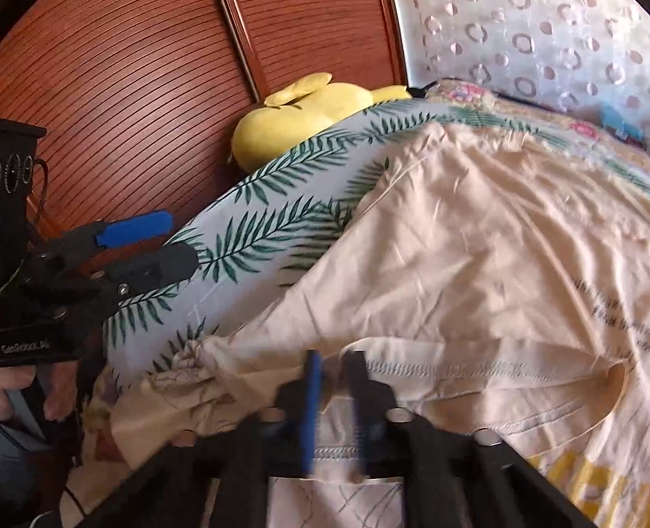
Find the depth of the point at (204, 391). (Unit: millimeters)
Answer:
151
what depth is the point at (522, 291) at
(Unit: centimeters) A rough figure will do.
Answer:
14
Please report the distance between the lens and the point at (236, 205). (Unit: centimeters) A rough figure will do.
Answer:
32
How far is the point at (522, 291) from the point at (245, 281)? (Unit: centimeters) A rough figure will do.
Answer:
20
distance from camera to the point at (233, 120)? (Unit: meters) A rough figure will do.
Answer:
0.71
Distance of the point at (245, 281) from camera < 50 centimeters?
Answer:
Yes.
